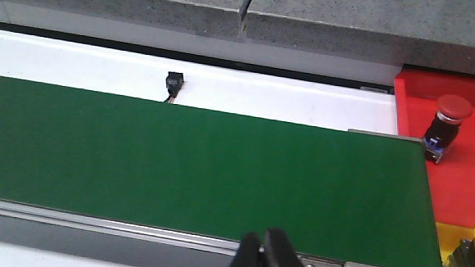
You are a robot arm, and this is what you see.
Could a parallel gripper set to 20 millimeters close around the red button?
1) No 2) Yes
1)
